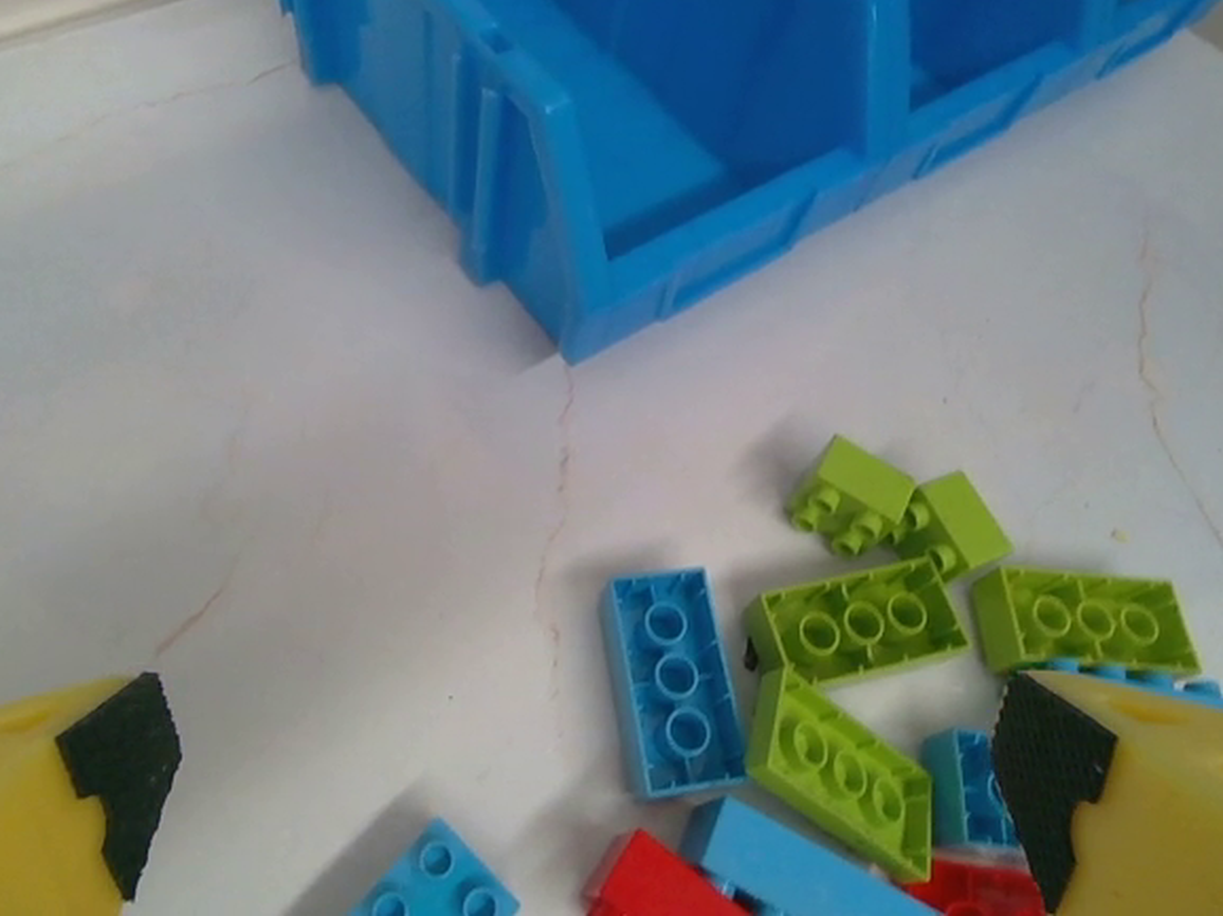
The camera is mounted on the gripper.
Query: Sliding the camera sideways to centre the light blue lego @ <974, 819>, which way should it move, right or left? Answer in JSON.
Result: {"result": "right"}
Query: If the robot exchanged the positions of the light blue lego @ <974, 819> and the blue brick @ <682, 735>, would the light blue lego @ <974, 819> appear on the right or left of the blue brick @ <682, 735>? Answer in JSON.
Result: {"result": "left"}
